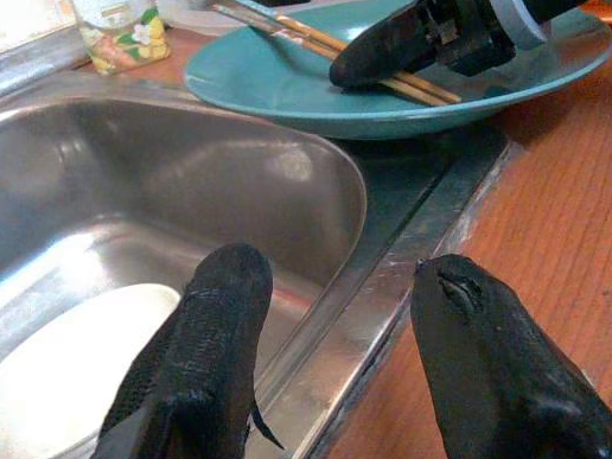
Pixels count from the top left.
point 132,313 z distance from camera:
37cm
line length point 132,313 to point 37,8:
36cm
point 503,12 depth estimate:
22cm
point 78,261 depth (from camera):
46cm
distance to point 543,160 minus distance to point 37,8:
-27cm
